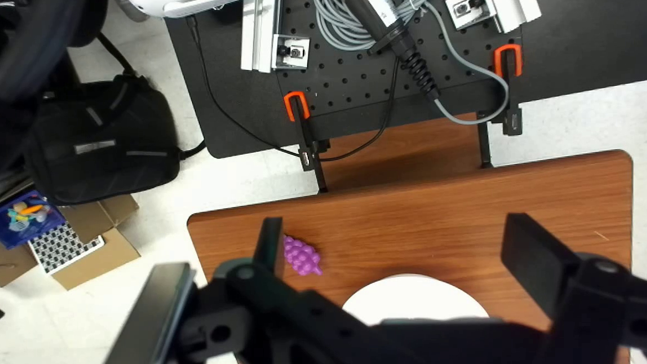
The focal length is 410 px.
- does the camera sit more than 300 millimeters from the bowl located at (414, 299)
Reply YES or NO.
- YES
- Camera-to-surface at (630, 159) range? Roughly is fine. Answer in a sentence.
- From the lens, the surface at (630, 159) is about 478 millimeters away.
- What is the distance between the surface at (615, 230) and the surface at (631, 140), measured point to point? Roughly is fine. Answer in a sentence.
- From the surface at (615, 230) to the surface at (631, 140) it is 879 millimeters.
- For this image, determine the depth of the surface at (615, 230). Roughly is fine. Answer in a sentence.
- Measured from the camera, the surface at (615, 230) is 509 millimeters away.
